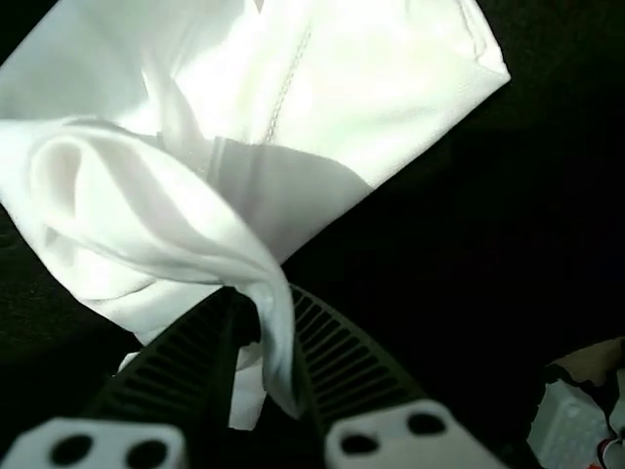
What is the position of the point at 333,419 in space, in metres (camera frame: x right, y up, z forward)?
(0.006, -0.034, 0.079)

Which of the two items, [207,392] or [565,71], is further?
[565,71]

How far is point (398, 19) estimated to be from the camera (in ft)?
0.560

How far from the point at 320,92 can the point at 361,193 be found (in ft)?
0.143

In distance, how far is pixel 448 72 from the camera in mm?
175

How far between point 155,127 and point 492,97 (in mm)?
135

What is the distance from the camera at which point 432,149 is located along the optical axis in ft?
0.622

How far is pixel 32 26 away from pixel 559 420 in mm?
305

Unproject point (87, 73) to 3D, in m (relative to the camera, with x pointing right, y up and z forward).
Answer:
(-0.082, 0.059, 0.170)

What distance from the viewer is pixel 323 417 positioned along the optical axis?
0.079m

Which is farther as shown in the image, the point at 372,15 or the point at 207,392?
the point at 372,15

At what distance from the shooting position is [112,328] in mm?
220

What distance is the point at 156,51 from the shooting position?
168 millimetres

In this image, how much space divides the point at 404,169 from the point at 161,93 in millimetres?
104

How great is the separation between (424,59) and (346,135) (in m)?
0.042

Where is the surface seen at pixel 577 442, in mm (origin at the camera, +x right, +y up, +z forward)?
(148, -115, 238)

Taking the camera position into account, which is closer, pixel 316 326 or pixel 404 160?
pixel 316 326

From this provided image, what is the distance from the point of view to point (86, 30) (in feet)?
0.561

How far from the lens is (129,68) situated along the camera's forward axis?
0.168 metres

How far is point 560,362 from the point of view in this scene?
23.1 centimetres

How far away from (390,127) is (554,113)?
0.231ft
